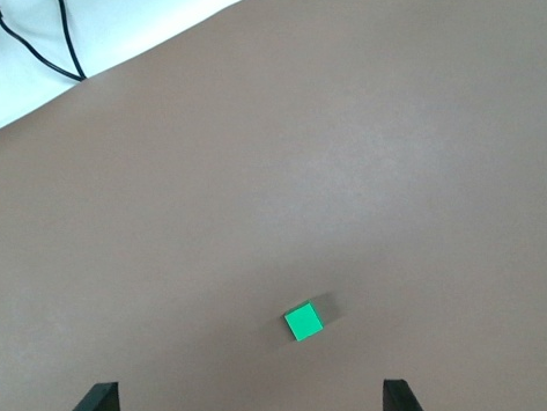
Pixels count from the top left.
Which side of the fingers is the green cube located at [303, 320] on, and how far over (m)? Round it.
Right 0.04 metres
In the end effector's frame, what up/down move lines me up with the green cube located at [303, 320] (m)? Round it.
Down 0.10 metres
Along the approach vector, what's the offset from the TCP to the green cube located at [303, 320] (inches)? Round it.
15 inches
